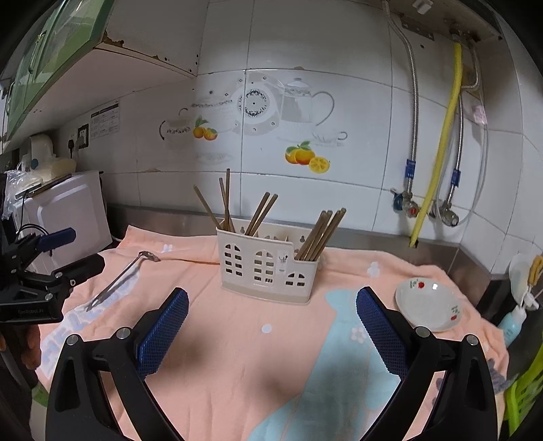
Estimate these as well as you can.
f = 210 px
**What depth does the camera see the spot at (414, 206) at? In inches, please.**
14.2 inches, roughly.

**how far is it the spot at (414, 206) to the spot at (212, 382)
In inches, please.**
About 19.2 inches, straight-line.

**Distance between the spot at (394, 333) and the spot at (116, 305) please
In inches, please.**
Roughly 18.5 inches.

**please estimate depth for the spot at (212, 326)
In inches, please.**
It's about 13.2 inches away.

**Next: depth of the spot at (288, 313) minus depth of the spot at (212, 382). In inches, please.**
The spot at (288, 313) is 5.7 inches farther back.

**Is the spot at (116, 305) less than 6 inches from the camera? True or false?**
false

